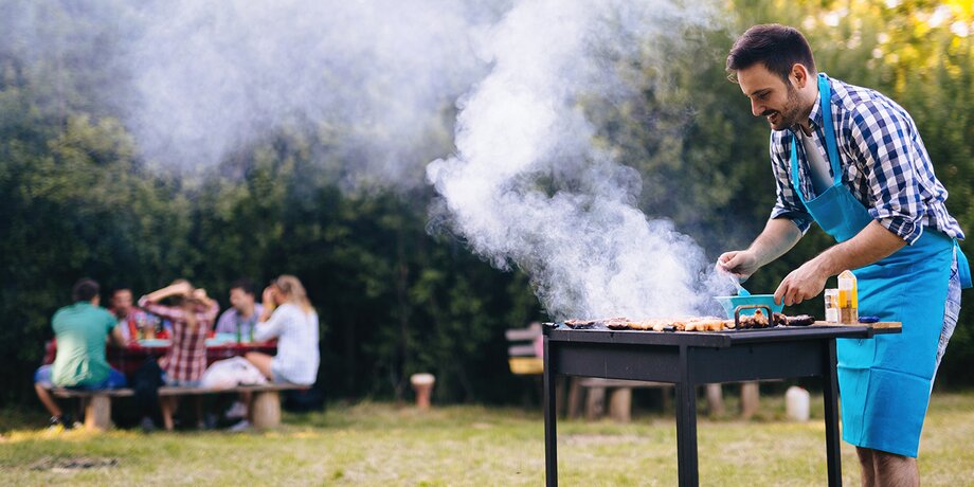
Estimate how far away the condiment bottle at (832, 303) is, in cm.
284.7
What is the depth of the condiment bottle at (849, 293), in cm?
280.7
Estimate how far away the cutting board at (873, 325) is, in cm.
262.9
